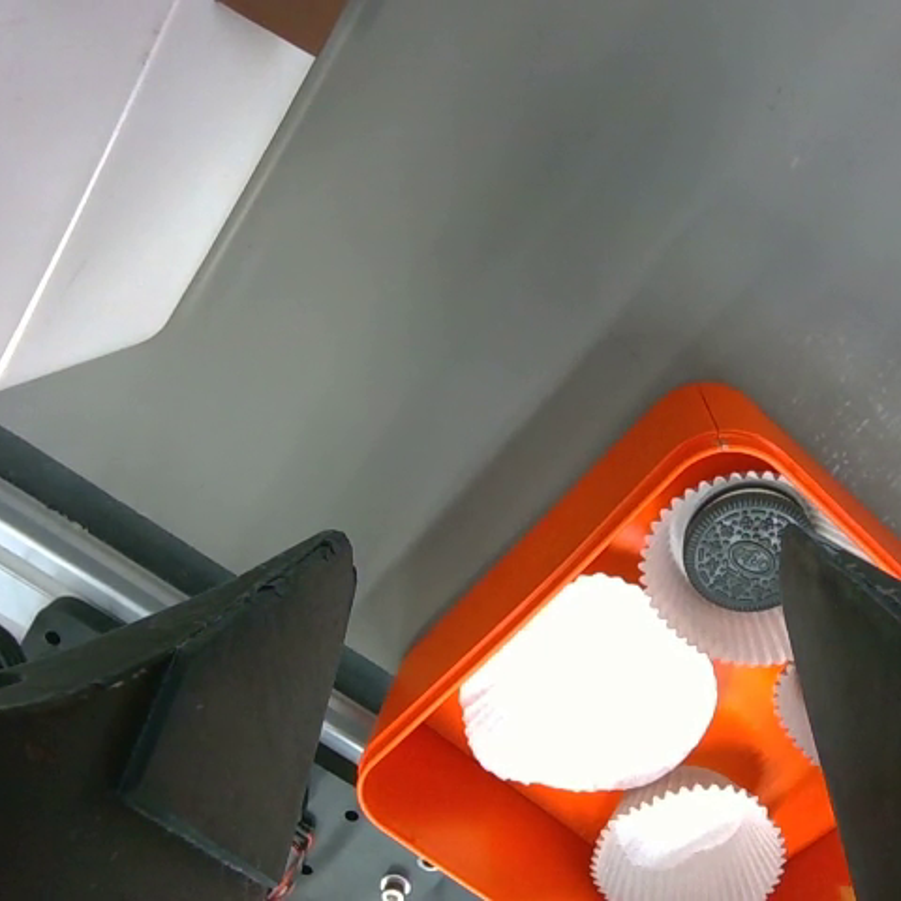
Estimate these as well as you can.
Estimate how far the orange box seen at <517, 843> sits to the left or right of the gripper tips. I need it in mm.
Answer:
Roughly 17mm left.
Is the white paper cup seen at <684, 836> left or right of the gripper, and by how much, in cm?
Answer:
5.2cm right, more or less.
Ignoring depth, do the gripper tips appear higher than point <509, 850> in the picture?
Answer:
Yes.
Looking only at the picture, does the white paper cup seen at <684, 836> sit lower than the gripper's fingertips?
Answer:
Yes.
